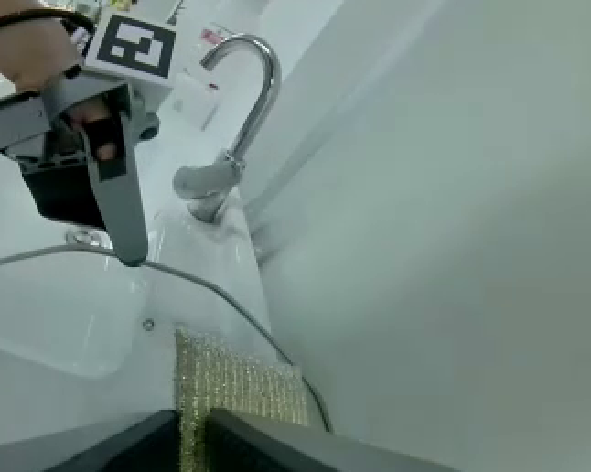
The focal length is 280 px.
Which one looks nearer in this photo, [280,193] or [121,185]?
[121,185]

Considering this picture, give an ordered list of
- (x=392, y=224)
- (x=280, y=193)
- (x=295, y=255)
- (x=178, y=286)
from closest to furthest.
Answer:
1. (x=178, y=286)
2. (x=392, y=224)
3. (x=295, y=255)
4. (x=280, y=193)

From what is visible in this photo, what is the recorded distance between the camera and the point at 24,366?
0.365 ft

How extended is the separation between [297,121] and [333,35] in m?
0.20

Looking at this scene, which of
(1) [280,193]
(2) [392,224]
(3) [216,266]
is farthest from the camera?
(1) [280,193]

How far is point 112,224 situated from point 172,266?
0.14m

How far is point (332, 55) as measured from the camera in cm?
58.5

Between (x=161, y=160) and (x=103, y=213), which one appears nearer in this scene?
(x=103, y=213)

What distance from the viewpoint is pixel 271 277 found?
0.53 meters

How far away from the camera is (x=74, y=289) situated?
0.944ft

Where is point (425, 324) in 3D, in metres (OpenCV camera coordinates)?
(0.141, 0.088, 0.292)

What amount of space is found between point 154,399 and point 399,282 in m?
0.30

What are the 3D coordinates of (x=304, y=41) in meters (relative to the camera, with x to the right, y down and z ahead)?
(0.048, -0.448, 0.609)

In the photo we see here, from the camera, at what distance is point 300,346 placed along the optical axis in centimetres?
38.7

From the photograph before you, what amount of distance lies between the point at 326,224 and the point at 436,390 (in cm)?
31.3

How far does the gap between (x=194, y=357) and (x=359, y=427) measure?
9.52 inches

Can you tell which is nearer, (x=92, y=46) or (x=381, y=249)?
(x=92, y=46)

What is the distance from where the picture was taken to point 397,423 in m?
0.25

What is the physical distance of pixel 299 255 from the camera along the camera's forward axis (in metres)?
0.51

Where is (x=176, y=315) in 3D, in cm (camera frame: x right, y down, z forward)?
(-11.3, 7.8, 24.5)

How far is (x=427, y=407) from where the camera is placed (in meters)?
0.24

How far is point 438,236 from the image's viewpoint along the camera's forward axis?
1.110 feet

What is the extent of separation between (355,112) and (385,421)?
0.57 meters
